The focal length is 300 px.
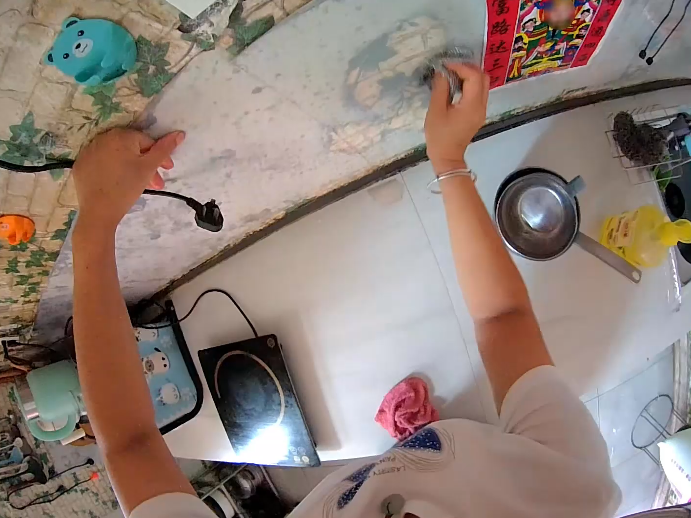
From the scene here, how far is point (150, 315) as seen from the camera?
0.820m

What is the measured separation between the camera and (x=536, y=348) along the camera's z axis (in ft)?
0.898

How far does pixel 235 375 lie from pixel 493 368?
0.621 m

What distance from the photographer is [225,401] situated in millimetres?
711

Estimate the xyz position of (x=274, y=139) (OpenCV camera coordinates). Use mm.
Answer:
(-89, -152, 351)

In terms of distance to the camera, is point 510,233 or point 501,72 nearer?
point 501,72

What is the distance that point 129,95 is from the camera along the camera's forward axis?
0.174 m

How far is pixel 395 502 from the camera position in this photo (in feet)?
0.686

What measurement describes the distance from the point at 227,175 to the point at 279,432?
0.605 meters

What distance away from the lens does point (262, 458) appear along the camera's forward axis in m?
0.667

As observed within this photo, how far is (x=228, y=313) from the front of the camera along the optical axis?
2.666 ft

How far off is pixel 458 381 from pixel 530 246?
31.6 cm

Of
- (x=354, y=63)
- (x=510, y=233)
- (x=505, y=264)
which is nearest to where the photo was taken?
(x=354, y=63)

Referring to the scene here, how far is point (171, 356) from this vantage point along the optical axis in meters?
0.771

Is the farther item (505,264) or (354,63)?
(505,264)

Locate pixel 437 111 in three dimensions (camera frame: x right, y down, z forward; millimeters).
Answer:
(106, -172, 307)

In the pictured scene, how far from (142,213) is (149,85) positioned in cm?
23.9

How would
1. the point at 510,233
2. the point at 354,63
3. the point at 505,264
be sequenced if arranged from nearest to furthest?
1. the point at 354,63
2. the point at 505,264
3. the point at 510,233

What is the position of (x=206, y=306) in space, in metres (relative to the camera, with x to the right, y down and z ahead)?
(-0.412, 0.137, 0.818)

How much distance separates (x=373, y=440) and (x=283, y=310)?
15.15 inches

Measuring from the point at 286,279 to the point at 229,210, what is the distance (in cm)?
25.7

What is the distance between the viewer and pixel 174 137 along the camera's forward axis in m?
0.246
